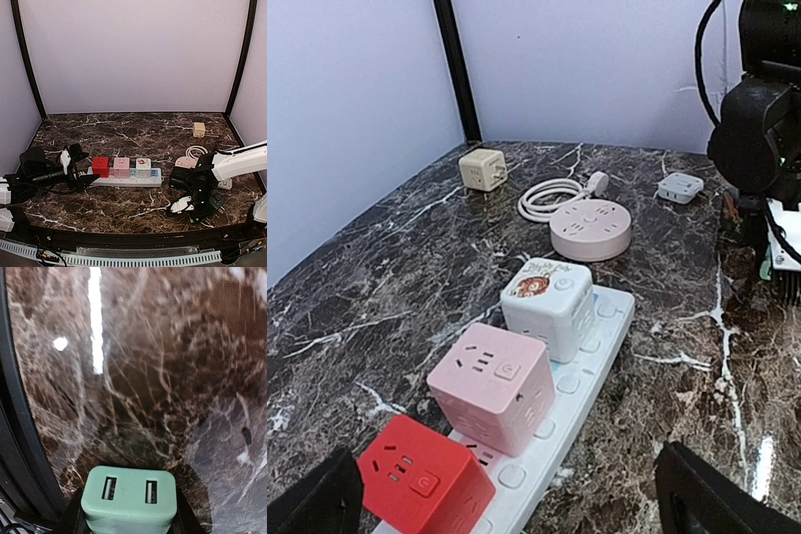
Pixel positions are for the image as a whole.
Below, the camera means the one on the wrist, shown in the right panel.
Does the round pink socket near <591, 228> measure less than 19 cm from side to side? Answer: yes
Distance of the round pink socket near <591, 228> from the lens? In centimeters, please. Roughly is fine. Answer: The camera is 44 cm from the round pink socket near <591, 228>.
